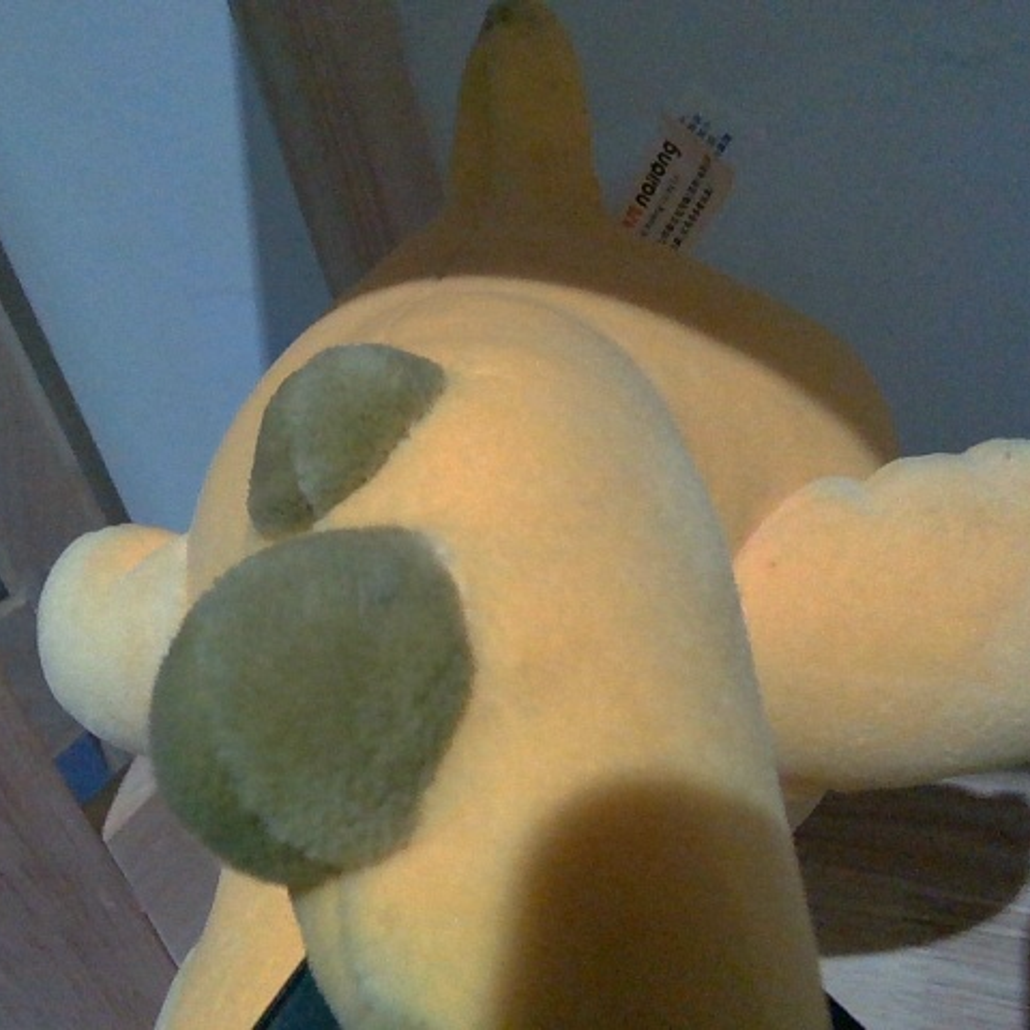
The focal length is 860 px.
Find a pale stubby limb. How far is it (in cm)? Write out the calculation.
Position in the image: (943, 601)
Edge pixels: (907, 460), (984, 768)
Size in the image = sqrt((984 - 907)**2 + (768 - 460)**2) = 317 px
Real size ~ 4.1 cm
Depth = focal length * real size / size in the image = 860 * 4.1 / 317 = 11.1 cm
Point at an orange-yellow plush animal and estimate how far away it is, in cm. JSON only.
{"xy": [599, 537], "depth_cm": 6.8}
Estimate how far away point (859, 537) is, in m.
0.109
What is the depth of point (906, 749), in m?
0.107
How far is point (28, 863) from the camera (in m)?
0.175
